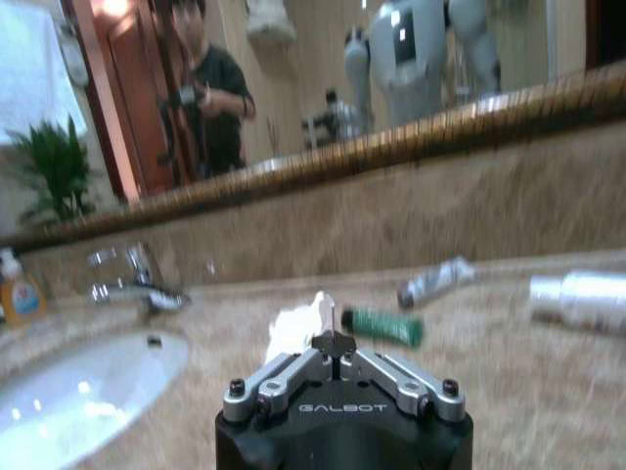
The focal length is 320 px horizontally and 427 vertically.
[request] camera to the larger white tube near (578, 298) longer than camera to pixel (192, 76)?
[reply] no
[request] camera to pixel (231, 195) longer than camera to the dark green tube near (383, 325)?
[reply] yes
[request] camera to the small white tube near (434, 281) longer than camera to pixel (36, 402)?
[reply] no
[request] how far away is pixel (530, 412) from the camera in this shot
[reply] The depth is 25.9 cm.
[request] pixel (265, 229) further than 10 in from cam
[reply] yes
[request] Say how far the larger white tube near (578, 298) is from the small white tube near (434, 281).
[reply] 16.0 cm or so.
